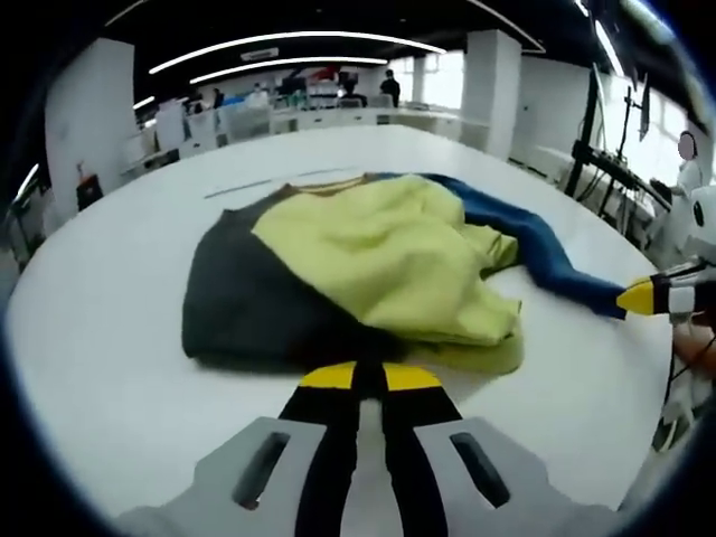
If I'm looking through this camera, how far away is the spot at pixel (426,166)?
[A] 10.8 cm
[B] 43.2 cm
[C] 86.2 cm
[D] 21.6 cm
[B] 43.2 cm
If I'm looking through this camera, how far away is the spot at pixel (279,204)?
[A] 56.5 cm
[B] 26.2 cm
[B] 26.2 cm
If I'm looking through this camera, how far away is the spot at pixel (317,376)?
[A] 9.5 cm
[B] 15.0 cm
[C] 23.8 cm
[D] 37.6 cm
[A] 9.5 cm
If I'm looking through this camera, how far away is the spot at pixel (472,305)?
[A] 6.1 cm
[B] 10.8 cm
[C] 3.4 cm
[B] 10.8 cm
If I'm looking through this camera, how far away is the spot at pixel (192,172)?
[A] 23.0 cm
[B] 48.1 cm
[B] 48.1 cm
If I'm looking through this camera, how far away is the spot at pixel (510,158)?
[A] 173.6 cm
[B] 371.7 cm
[B] 371.7 cm
